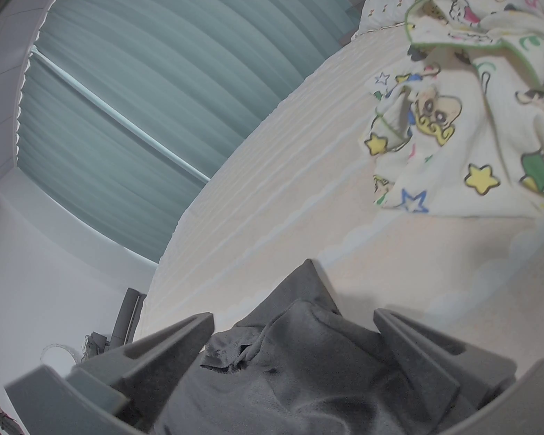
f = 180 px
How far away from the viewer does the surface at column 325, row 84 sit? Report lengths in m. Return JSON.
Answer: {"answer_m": 0.463}
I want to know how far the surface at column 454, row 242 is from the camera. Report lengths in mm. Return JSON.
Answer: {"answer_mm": 73}
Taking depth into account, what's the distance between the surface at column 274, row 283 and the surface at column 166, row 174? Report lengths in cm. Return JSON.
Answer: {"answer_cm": 162.7}
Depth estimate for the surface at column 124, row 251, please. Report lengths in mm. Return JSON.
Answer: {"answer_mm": 1948}
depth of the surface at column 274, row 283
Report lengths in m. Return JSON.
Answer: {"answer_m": 0.176}
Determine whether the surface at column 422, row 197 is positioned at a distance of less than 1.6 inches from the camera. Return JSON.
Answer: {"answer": false}
